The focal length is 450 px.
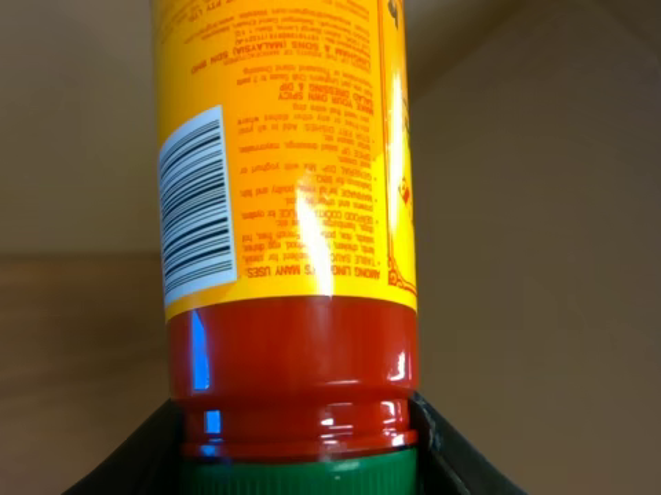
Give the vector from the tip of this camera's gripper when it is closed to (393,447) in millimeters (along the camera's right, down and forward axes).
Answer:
(17, -3, -23)

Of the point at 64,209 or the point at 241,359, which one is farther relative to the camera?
the point at 64,209

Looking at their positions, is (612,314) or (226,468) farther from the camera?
(612,314)

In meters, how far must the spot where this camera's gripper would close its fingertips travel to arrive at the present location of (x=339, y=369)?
0.032

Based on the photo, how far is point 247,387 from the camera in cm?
6.7

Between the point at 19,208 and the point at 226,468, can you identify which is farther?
the point at 19,208

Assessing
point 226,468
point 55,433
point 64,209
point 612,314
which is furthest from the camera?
point 612,314

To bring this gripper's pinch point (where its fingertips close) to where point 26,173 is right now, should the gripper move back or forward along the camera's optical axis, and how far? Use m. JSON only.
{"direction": "forward", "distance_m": 0.199}

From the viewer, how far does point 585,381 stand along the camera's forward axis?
629mm

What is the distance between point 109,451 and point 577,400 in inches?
23.28

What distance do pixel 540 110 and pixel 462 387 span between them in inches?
16.56

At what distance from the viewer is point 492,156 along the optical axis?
0.681 meters

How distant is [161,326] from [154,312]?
0.018m

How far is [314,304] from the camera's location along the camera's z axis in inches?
2.72

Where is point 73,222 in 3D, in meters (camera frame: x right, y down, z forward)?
(-0.227, -0.022, 0.377)

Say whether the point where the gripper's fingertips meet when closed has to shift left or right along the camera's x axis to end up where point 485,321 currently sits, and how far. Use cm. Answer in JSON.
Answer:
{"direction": "right", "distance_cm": 23.3}

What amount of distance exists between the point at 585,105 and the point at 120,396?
0.696 metres

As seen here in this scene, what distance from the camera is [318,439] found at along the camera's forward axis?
66 millimetres

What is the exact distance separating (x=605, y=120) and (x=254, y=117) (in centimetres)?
72.3

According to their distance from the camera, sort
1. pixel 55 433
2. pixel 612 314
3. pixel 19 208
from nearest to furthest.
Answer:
pixel 55 433 → pixel 19 208 → pixel 612 314

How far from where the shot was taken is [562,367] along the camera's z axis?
2.097ft

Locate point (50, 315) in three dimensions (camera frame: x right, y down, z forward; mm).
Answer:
(-228, 56, 346)

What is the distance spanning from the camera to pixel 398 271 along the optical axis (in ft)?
0.259

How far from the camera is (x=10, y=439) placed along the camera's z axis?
25.9 cm

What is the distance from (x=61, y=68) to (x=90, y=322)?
8.80 inches

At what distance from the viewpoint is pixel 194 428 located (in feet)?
0.233

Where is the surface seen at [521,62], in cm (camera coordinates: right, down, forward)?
(28.0, -27.3, 67.4)
